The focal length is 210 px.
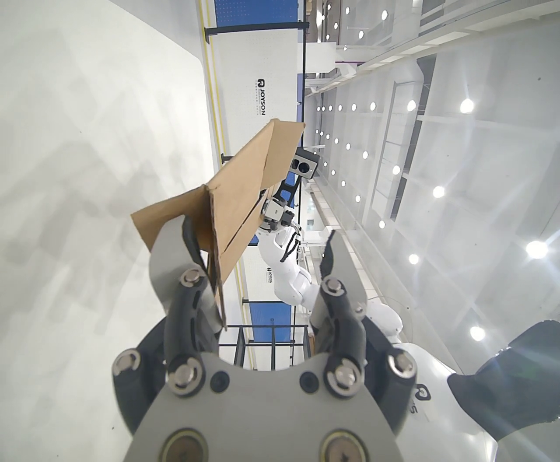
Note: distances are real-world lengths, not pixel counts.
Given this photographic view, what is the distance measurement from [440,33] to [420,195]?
2344mm

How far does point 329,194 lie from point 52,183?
7371mm

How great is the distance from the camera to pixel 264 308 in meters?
3.928

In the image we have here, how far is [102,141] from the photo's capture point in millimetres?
215

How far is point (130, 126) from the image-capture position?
25.9cm

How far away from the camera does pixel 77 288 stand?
0.613 ft

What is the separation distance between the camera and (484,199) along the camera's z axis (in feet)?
8.493

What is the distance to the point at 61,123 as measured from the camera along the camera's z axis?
0.543 ft

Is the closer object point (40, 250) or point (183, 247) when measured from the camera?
point (183, 247)

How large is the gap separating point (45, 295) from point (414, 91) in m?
5.167

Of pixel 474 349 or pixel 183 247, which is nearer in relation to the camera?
pixel 183 247

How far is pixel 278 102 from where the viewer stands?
8.622ft

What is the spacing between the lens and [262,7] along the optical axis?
7.110ft

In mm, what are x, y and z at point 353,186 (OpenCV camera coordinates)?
(2485, -1408, 6039)

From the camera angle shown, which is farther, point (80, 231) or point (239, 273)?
point (239, 273)

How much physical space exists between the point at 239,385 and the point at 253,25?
328.3 cm

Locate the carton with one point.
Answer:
(236, 192)

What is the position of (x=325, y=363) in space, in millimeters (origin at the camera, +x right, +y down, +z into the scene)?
(17, 38, 61)
